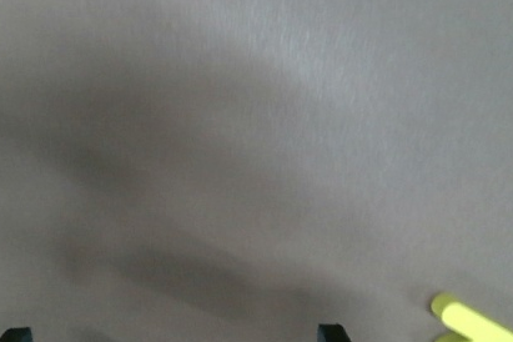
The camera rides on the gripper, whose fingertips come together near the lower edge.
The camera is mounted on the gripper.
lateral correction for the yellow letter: Right: 10.5 centimetres
